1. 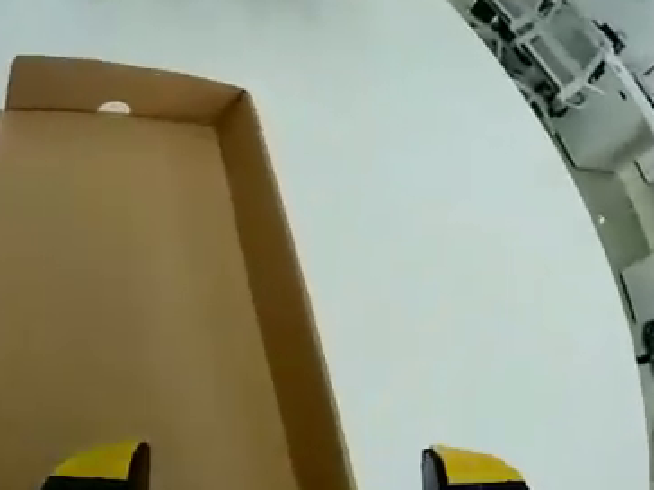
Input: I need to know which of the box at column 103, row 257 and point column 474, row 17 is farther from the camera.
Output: Point column 474, row 17.
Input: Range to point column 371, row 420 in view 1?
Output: ~25.9 centimeters.
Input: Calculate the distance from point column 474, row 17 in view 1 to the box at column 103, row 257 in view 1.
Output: ~338.4 centimeters.
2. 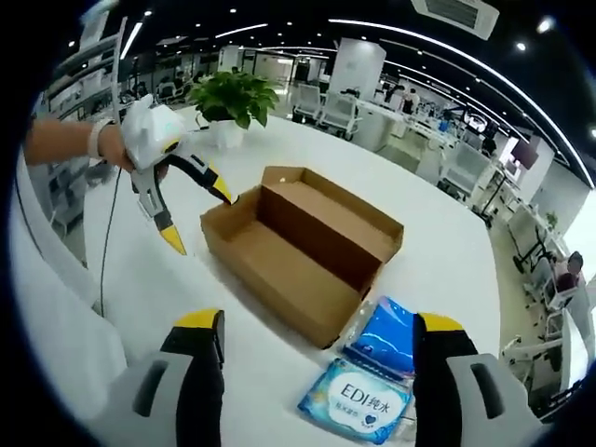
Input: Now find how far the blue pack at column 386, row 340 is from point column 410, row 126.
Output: ~309.7 centimeters.
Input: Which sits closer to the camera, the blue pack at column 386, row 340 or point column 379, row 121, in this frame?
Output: The blue pack at column 386, row 340.
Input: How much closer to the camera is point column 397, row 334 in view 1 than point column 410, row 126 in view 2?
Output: 213.3 centimeters.
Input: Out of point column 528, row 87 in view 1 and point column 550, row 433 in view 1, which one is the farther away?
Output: Point column 528, row 87 in view 1.
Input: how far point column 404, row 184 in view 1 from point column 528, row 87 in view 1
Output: ~254.3 centimeters.
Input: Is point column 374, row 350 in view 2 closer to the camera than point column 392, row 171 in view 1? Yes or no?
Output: Yes.
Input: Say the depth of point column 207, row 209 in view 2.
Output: ~44.1 centimeters.
